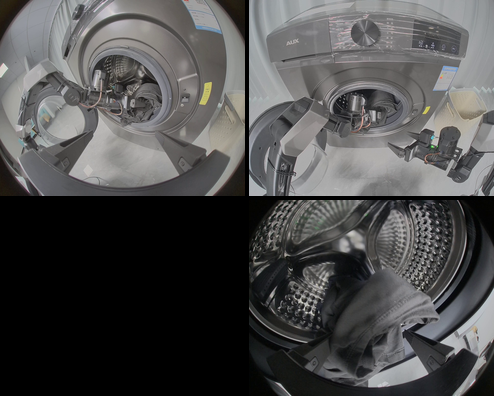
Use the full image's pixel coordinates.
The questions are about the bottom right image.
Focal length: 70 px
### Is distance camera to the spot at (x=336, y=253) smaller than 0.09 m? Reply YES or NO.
NO

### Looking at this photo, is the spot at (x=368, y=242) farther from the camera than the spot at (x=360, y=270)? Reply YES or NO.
NO

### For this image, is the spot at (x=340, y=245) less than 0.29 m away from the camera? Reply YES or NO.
YES

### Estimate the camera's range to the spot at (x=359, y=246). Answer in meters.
0.166 m

